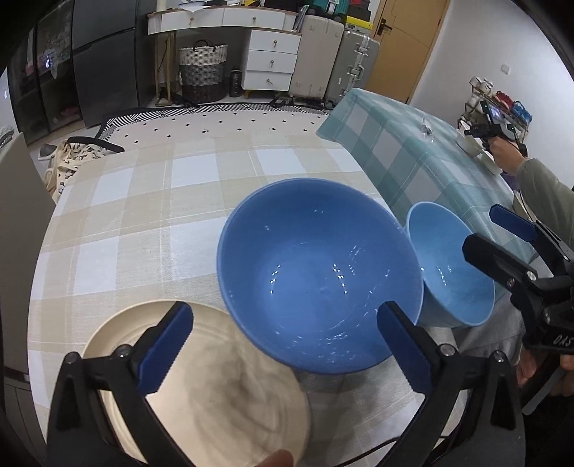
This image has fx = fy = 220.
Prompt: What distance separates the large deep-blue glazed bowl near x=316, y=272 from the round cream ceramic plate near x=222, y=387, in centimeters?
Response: Roughly 14.7 cm in a straight line.

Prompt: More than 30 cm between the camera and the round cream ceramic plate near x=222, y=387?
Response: No

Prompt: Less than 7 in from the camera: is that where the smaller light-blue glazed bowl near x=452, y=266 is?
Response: No

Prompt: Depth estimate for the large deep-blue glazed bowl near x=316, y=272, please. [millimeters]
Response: About 226 mm from the camera.

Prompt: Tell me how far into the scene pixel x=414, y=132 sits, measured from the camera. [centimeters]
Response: Its depth is about 42.1 cm.

